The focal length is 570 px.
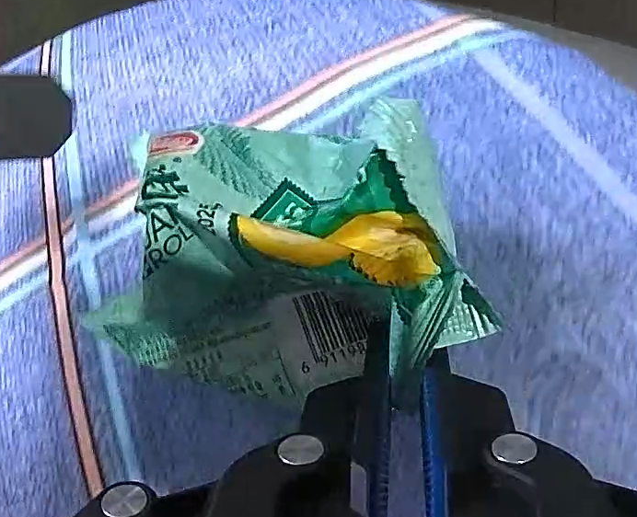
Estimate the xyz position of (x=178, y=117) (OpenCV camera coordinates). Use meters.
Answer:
(-0.056, -0.054, 0.214)

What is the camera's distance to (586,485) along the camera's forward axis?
0.070m

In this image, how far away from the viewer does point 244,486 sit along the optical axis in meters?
0.077

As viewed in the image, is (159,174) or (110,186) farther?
(110,186)

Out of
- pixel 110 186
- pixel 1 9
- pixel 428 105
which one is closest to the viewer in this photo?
pixel 428 105

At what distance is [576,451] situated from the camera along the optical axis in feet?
0.378

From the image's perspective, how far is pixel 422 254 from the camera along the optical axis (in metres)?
0.106

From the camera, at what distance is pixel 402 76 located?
18.8 centimetres

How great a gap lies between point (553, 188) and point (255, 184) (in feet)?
0.281

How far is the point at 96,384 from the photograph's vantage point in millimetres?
165

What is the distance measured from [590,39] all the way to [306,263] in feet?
3.221

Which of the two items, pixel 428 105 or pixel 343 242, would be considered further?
pixel 428 105

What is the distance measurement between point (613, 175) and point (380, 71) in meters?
0.090

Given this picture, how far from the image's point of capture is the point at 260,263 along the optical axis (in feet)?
0.381

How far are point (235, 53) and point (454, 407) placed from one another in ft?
0.584

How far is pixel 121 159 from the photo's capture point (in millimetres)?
212

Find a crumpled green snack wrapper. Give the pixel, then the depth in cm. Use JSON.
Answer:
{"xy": [289, 251], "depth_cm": 10.8}

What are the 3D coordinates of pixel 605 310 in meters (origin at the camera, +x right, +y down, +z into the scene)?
(0.071, 0.014, 0.128)
